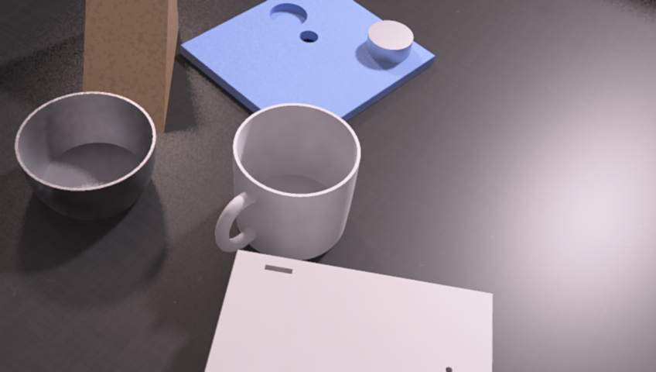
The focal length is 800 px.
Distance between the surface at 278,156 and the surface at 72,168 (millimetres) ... 170 mm
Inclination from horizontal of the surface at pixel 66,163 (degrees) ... 0 deg
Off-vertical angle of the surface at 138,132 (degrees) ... 13 deg
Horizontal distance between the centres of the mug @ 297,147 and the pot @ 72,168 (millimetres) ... 164 mm
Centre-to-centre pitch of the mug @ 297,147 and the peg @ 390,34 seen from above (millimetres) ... 225 mm
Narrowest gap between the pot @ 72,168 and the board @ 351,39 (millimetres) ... 103 mm
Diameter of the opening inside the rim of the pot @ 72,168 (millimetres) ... 101 mm
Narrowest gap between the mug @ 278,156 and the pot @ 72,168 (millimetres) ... 65 mm
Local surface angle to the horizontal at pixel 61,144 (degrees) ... 66 deg
